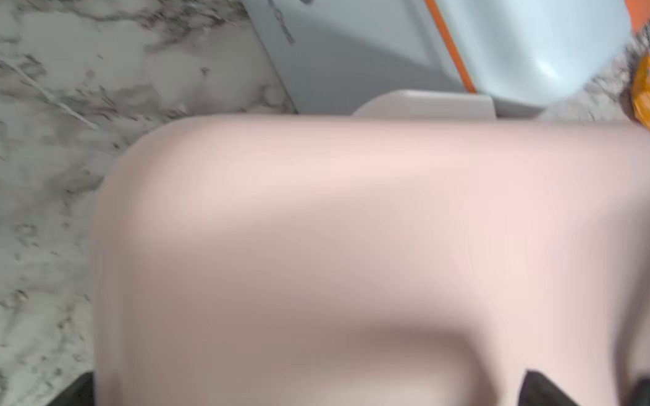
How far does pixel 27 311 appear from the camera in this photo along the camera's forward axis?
0.181 metres

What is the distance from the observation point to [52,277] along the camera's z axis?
0.186 meters

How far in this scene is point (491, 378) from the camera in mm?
106

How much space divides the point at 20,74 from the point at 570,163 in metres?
0.227

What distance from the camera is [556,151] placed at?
4.78 inches

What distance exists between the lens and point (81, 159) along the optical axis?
19.4 cm

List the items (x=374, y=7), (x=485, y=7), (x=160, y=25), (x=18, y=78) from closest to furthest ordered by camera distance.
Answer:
(x=485, y=7), (x=374, y=7), (x=18, y=78), (x=160, y=25)

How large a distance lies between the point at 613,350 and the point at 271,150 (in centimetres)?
12.0

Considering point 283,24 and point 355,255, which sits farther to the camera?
point 283,24

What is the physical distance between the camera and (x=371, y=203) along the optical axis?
93mm

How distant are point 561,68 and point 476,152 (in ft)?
0.182

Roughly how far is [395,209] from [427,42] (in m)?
0.080

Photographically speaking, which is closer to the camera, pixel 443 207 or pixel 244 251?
pixel 244 251

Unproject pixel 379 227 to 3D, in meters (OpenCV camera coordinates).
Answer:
(0.012, 0.005, 0.093)

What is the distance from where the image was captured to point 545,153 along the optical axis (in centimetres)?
11.9

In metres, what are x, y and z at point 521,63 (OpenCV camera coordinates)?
(0.063, -0.043, 0.134)

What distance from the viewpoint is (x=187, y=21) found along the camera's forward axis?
0.225 meters

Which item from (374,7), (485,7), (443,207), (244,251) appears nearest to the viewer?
(244,251)

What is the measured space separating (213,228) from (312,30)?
0.503 feet

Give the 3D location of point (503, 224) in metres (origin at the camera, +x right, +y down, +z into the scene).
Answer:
(0.045, 0.004, 0.110)

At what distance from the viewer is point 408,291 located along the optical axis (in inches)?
3.77

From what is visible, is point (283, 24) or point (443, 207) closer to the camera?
point (443, 207)

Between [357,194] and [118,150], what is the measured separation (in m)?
0.160
